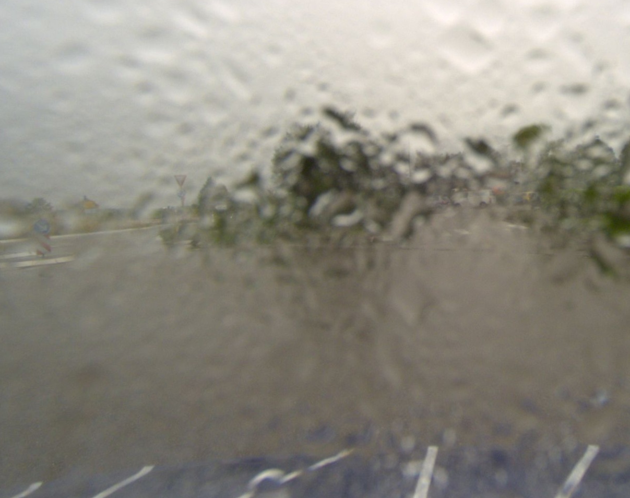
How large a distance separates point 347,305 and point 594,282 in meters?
4.54

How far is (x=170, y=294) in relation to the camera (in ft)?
38.4

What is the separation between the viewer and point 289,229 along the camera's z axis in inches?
1087

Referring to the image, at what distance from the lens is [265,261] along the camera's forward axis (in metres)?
16.5

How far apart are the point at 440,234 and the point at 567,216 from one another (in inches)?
240

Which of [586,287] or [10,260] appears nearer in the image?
[586,287]

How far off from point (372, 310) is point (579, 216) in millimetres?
11640

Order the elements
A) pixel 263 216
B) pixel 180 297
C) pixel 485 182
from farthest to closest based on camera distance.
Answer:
1. pixel 485 182
2. pixel 263 216
3. pixel 180 297

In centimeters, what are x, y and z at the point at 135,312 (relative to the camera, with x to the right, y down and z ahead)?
(-308, 112, 1001)

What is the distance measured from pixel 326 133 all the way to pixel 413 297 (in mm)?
18435

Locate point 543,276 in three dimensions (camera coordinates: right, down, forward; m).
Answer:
(4.72, 0.60, 9.04)

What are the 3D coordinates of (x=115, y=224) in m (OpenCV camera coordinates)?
(-16.05, -2.32, 46.21)

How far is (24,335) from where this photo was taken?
30.1 ft

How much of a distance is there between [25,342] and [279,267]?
21.9 feet

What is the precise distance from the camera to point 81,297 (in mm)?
12772

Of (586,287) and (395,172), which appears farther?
(395,172)

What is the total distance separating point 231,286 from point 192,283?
1608mm

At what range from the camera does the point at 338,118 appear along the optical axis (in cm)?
2593

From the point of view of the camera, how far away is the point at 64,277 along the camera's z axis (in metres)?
17.6

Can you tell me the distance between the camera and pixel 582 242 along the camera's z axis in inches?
524

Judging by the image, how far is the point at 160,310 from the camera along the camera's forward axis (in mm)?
9992

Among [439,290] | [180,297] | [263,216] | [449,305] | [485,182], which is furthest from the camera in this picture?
[485,182]

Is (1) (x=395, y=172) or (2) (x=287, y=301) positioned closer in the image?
(2) (x=287, y=301)
